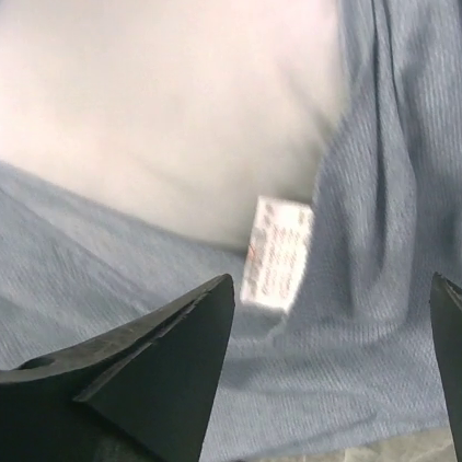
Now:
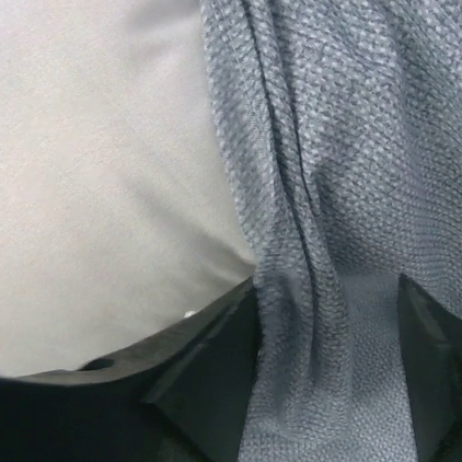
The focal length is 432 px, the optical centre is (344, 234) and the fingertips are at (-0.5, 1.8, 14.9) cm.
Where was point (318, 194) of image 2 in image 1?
[404, 96]
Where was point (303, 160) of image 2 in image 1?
[394, 61]
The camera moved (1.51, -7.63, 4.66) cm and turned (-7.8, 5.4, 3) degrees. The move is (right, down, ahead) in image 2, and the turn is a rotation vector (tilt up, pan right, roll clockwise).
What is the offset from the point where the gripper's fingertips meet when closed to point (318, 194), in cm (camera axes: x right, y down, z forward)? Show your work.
Match in image 1: (404, 96)
Lens distortion: small
Without the rotation = (404, 96) rotated by (7.8, -5.4, -3) degrees = (356, 27)
Shift in y = 27 - 194 = -167 px
Pixels from centre = 27 - 234 = -207 px
Depth = (focal length * move down - pixels from centre * move ahead) / shift = (432 * (-7.63) - (-207) * 4.66) / (-167) = (-3296.16 - (-964.62)) / (-167) = -2331.54 / (-167) = 14.0 cm
Right of the camera = (x - centre x) * depth / focal length = (318 - 344) * 14.0 / 432 = -0.8 cm
Down from the camera = (y - centre y) * depth / focal length = (194 - 234) * 14.0 / 432 = -1.3 cm
From the fingertips = (right, down, depth) - fingertips = (-0.8, -1.3, 14.0) - (-0.5, 1.8, 14.9) = (-0.3, -3.1, -0.9) cm
Would closing now pinch that exact spot? no
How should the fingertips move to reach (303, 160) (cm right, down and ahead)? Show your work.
Match in image 1: (394, 61)
Lens distortion: small
Without the rotation = (394, 61) rotated by (7.8, -5.4, -3) degrees = (344, -12)
Shift in y = -12 - 160 = -172 px
Pixels from centre = -12 - 234 = -246 px
Depth = (focal length * move down - pixels from centre * move ahead) / shift = (432 * (-7.63) - (-246) * 4.66) / (-172) = (-3296.16 - (-1146.36)) / (-172) = -2149.8 / (-172) = 12.5 cm
Right of the camera = (x - centre x) * depth / focal length = (303 - 344) * 12.5 / 432 = -1.2 cm
Down from the camera = (y - centre y) * depth / focal length = (160 - 234) * 12.5 / 432 = -2.1 cm
From the fingertips = (right, down, depth) - fingertips = (-1.2, -2.1, 12.5) - (-0.5, 1.8, 14.9) = (-0.7, -3.9, -2.4) cm
Would closing now pinch that exact spot? no
